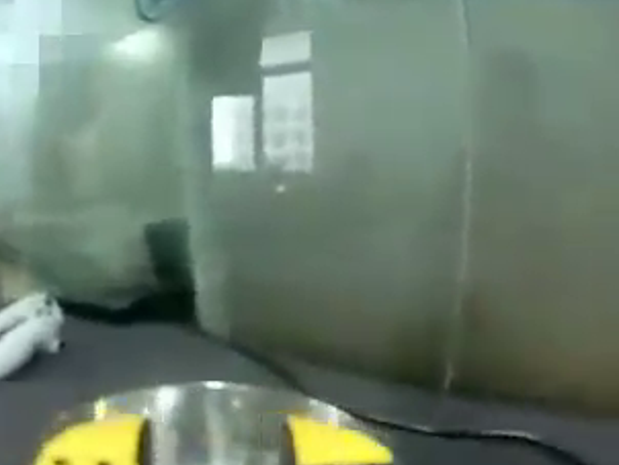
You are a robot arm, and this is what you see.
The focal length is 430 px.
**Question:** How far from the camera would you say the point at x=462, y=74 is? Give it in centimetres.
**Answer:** In this image, the depth of the point at x=462, y=74 is roughly 40.3cm.

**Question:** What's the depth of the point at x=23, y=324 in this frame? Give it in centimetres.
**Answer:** In camera coordinates, the point at x=23, y=324 has a depth of 44.6cm.

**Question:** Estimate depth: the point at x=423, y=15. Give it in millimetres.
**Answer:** The depth of the point at x=423, y=15 is 410mm.

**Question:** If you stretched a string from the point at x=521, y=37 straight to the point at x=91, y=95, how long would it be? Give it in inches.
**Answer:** The distance from the point at x=521, y=37 to the point at x=91, y=95 is 30.1in.

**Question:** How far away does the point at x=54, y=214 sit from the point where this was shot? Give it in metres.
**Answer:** The camera sees the point at x=54, y=214 at a depth of 0.914m.

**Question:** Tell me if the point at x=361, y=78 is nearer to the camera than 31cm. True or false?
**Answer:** False.

